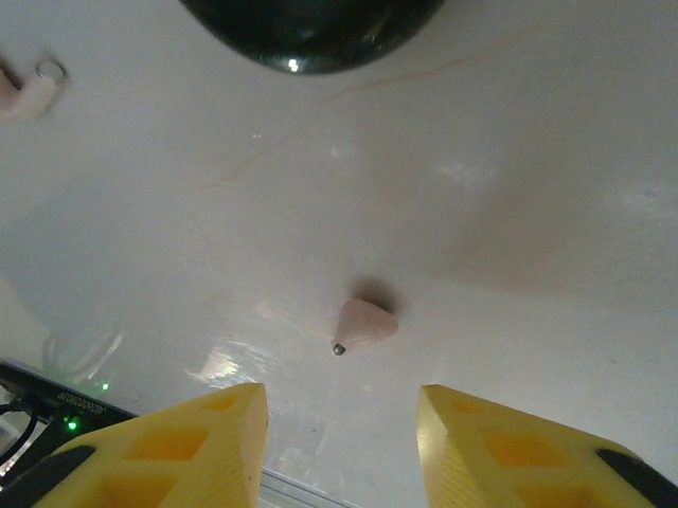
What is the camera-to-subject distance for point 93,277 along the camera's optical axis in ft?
0.571

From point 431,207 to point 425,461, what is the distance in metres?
0.054

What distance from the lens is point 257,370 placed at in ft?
0.578

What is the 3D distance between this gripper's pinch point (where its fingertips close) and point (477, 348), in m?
0.045

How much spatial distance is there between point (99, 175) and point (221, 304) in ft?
0.189

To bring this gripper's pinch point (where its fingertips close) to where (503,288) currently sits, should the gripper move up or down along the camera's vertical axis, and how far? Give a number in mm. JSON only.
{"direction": "up", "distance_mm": 25}

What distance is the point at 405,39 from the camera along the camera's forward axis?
60 mm

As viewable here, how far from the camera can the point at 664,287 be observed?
0.275 feet

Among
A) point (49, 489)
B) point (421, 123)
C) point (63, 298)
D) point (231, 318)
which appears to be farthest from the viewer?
point (63, 298)

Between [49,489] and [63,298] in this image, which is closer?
[49,489]

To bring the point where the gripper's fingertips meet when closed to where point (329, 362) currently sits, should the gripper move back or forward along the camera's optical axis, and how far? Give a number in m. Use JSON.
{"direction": "forward", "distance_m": 0.056}

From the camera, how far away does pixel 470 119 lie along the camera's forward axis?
2.97 inches

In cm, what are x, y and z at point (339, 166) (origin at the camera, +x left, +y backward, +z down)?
(-0.1, -9.3, -1.9)

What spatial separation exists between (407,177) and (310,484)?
233mm

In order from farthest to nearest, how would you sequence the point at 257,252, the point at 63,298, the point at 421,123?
1. the point at 63,298
2. the point at 257,252
3. the point at 421,123

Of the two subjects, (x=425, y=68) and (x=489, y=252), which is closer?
(x=425, y=68)

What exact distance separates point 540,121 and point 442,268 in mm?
41

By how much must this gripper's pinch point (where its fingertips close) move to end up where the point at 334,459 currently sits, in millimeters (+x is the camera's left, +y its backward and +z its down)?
(3, -120, 73)

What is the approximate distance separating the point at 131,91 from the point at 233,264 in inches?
2.19

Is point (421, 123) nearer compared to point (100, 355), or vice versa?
point (421, 123)

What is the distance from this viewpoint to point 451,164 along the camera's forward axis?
0.083 m

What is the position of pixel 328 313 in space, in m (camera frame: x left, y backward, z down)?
(0.002, -0.131, 0.019)

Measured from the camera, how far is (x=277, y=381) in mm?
176

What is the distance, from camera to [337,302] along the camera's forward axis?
125mm

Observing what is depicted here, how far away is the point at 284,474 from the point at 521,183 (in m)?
0.247

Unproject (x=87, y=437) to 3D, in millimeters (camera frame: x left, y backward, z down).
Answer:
(40, -67, 30)

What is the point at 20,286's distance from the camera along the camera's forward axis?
0.211 metres
